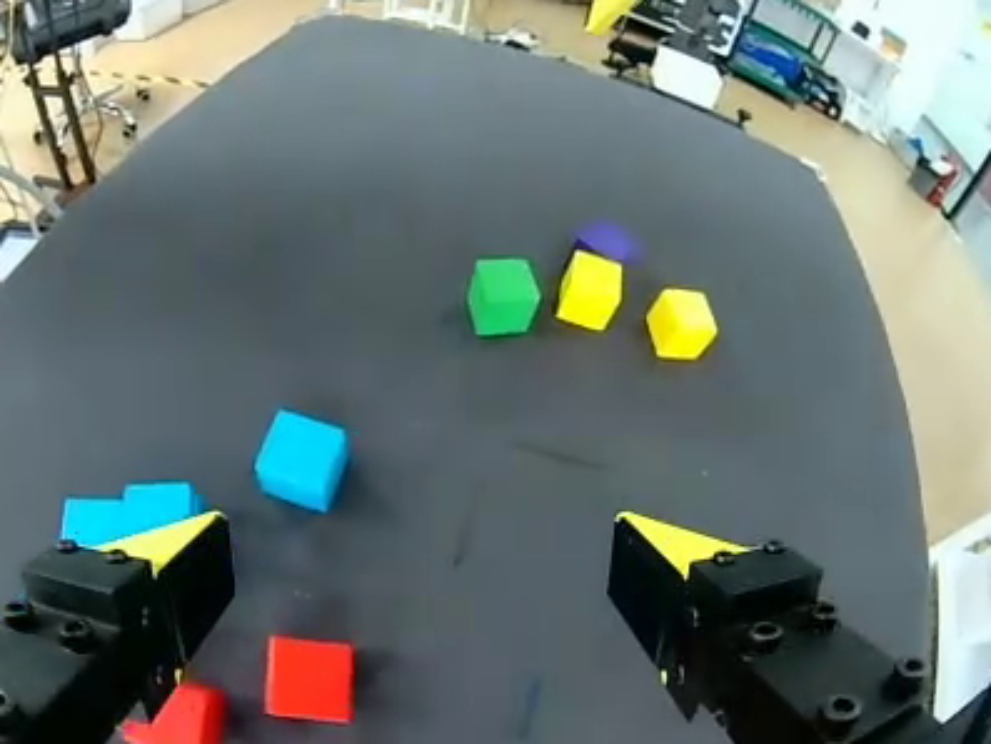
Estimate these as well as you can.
Is the yellow cube at (x=592, y=280)'s width under 20 millimeters? Yes or no? No
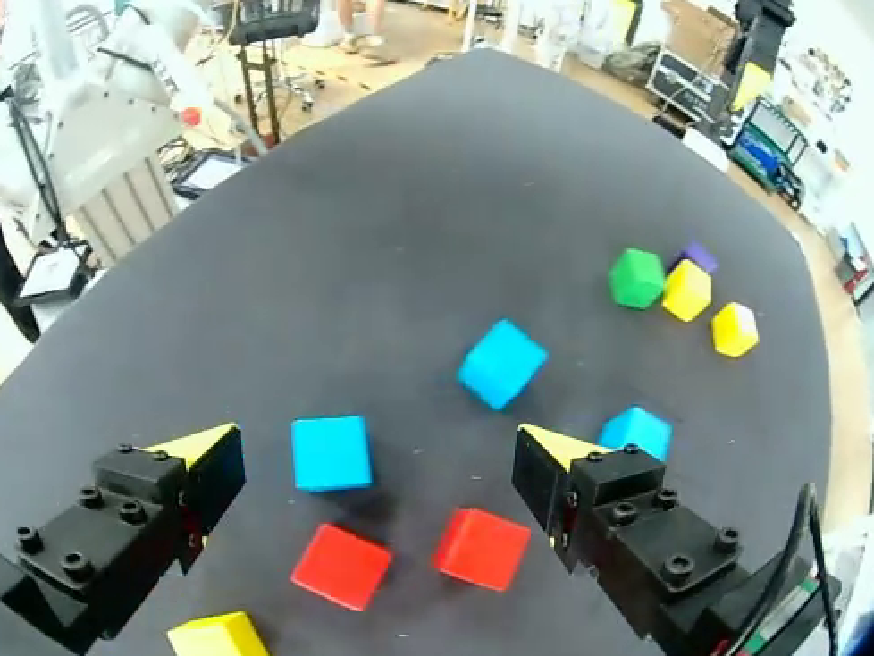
Is the blue cube at (x=506, y=360)'s width under 80 millimeters? Yes or no? Yes
